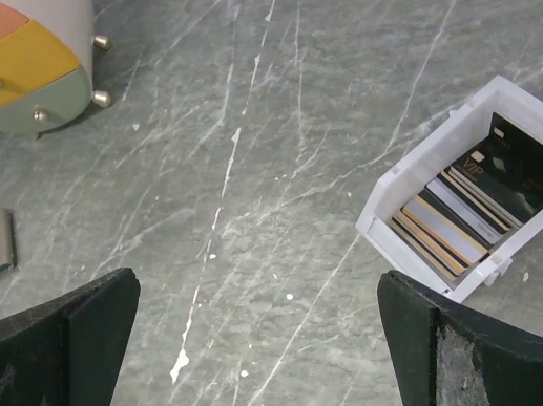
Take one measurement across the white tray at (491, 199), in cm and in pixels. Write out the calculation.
Real span ≈ 12.1 cm
Opposite edges: (433, 132), (528, 240)
Span in the image = sqrt((528 - 433)^2 + (240 - 132)^2) = 144 px
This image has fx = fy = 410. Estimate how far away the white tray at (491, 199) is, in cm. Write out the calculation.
Depth = focal length * real span / span in the image = 410 * 12.1 / 144 = 34.5 cm
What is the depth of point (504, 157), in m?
0.40
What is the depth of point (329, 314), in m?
0.43
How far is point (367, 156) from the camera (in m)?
0.47
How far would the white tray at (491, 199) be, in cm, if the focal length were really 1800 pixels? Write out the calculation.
Depth = focal length * real span / span in the image = 1800 * 12.1 / 144 = 151.2 cm
